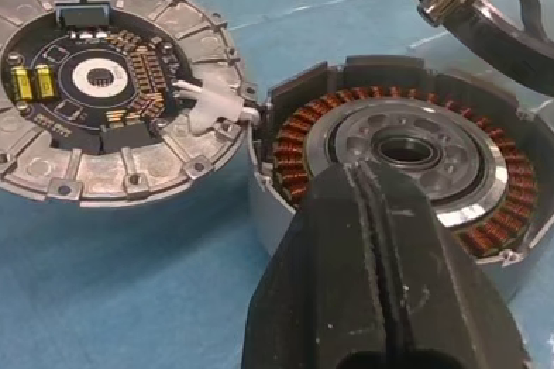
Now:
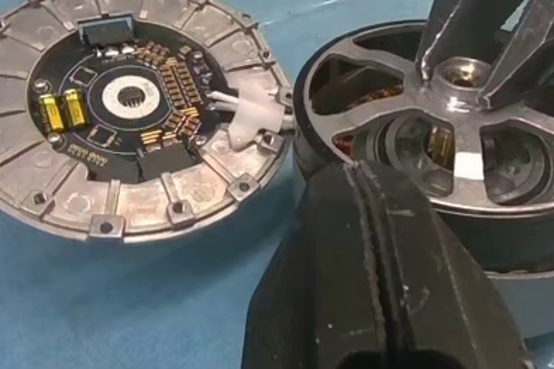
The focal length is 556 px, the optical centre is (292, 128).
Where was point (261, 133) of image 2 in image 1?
[220, 121]
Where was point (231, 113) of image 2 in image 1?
[194, 101]
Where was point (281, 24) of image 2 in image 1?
[254, 27]
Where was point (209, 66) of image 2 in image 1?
[177, 58]
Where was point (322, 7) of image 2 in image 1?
[296, 13]
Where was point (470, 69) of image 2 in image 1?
moved
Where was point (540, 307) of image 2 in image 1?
hidden
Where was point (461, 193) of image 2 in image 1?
hidden
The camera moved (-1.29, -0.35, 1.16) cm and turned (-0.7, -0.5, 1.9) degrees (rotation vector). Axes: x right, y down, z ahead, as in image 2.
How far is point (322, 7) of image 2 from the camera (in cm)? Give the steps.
In image 1: (296, 13)
Lens distortion: small
Corrected for the turn = (296, 13) rotated by (0.7, 0.5, -1.9) degrees = (297, 6)
Parallax in x = 297 - 322 = -25 px
Pixels from centre = 297 - 292 = 5 px
Depth = (focal length * move right - pixels from centre * move ahead) / parallax = (556 * (-1.29) - 5 * 1.16) / (-25) = (-717.24 - 5.8) / (-25) = -723.04 / (-25) = 28.9 cm
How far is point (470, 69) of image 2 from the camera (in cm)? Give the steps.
In image 1: it moved, so can't triangulate
Depth: about 14.2 cm
